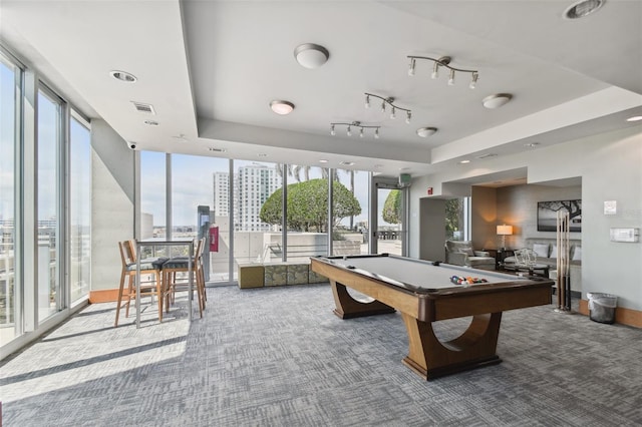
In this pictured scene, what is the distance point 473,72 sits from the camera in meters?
2.74

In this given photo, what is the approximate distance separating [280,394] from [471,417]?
130 cm

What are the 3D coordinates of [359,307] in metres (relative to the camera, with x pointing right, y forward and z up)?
(0.51, 3.97, -1.25)

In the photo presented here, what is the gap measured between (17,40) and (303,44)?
105 inches

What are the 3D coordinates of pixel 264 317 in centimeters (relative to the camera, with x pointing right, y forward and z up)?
(-76, 398, -138)

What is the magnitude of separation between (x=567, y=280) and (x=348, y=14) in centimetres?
479

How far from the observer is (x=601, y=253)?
401cm

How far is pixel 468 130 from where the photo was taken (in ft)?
14.8

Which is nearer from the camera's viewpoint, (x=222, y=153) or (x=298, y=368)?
(x=298, y=368)

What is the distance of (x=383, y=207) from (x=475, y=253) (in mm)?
2752

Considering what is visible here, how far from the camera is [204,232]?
5.99 meters

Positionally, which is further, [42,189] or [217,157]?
[217,157]

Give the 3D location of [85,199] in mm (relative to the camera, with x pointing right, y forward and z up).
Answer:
(-3643, 4621, 210)

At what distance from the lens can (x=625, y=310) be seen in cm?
376

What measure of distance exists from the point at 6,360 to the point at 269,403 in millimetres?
2562

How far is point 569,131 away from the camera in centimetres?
377

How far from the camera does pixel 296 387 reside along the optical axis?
2.29 meters

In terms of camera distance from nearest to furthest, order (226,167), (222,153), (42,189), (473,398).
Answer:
1. (473,398)
2. (42,189)
3. (222,153)
4. (226,167)

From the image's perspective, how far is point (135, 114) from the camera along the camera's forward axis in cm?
329

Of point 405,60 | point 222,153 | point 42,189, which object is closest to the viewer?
point 405,60

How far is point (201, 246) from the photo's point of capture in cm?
420

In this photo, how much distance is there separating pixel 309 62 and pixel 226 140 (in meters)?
2.11

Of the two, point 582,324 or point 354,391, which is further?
point 582,324
